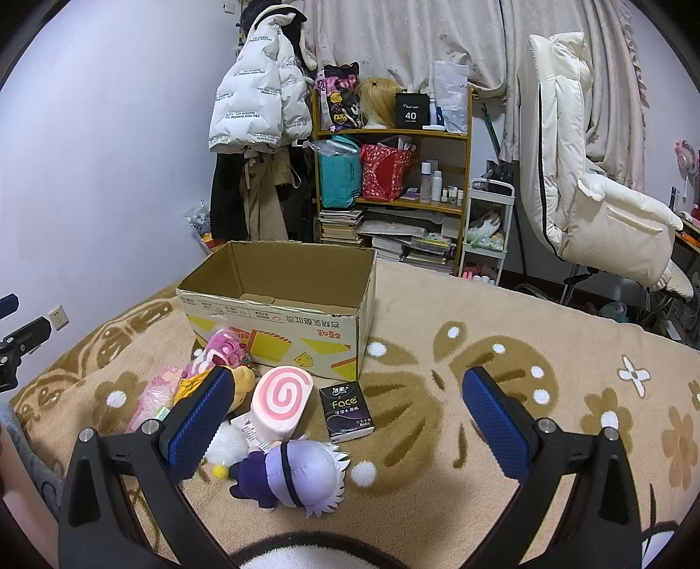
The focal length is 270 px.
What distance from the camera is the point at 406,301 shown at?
1.539ft

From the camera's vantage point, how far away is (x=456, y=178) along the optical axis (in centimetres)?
115.4

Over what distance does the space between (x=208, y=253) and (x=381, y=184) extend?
3.328 ft

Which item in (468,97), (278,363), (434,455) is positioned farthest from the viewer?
(468,97)

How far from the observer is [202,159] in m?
1.16

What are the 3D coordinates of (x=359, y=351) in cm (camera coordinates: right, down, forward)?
(1.2, 7.0, 30.5)

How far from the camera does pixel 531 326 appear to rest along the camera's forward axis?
15.38 inches

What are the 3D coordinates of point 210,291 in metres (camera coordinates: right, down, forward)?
(-0.214, 0.002, 0.379)

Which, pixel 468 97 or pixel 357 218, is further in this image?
pixel 357 218

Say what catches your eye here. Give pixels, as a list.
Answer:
- box (281, 306)

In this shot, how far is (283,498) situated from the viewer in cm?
17.9

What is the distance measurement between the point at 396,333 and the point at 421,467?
20.8cm

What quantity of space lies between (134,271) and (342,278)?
1197 mm

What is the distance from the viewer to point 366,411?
10.40 inches

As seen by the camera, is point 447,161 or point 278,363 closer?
point 278,363

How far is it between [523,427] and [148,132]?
149.9 cm

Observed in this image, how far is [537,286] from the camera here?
46.68 inches

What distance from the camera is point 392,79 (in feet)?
3.28
